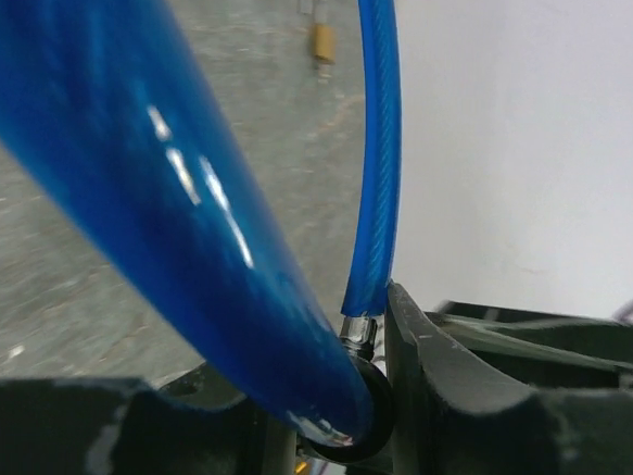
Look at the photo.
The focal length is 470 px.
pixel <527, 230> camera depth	0.691 m
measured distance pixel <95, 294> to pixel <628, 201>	0.674 m
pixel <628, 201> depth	0.630 m
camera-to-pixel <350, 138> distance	0.588 m
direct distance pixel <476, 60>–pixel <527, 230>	0.270 m
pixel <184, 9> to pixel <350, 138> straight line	0.306 m
